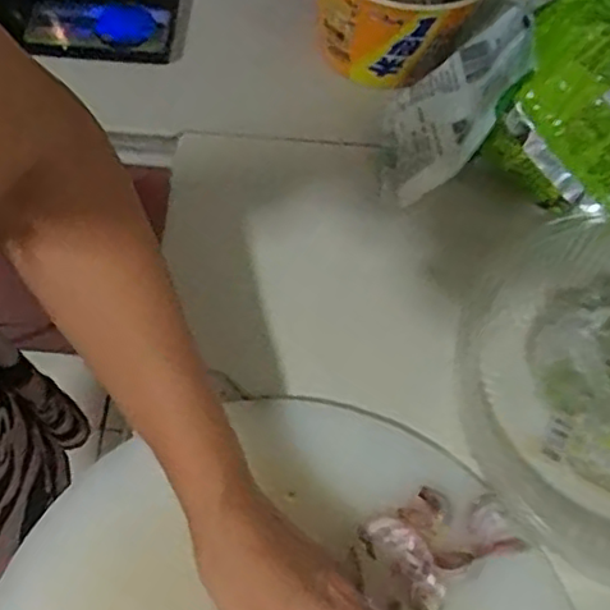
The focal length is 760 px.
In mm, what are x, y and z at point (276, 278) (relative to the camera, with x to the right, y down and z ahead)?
(-24, -23, 622)

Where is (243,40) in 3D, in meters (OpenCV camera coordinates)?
(-0.062, -0.267, 0.742)

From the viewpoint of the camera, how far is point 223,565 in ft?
1.234

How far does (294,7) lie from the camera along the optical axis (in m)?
0.705

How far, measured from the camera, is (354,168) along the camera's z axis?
24.66 inches

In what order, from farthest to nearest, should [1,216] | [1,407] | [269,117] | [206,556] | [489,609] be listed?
[269,117]
[1,407]
[489,609]
[206,556]
[1,216]

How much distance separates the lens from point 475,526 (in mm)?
492

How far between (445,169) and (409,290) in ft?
0.319

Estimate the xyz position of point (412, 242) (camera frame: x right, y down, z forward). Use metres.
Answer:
(0.084, -0.051, 0.611)

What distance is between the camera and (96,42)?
0.659 m

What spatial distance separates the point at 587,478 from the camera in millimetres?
536

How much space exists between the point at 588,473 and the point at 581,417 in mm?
37

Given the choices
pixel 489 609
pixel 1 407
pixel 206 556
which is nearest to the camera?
pixel 206 556

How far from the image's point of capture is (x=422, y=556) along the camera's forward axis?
480 millimetres

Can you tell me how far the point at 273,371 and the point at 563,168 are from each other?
0.253 m

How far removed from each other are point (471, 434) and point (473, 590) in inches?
3.99

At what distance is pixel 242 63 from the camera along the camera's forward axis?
0.747 m

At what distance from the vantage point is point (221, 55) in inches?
29.87

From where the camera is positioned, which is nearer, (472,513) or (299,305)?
(472,513)

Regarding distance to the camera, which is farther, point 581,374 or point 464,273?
point 464,273

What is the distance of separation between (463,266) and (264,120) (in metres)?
0.270

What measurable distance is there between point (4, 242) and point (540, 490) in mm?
378

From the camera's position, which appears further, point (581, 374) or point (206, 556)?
point (581, 374)
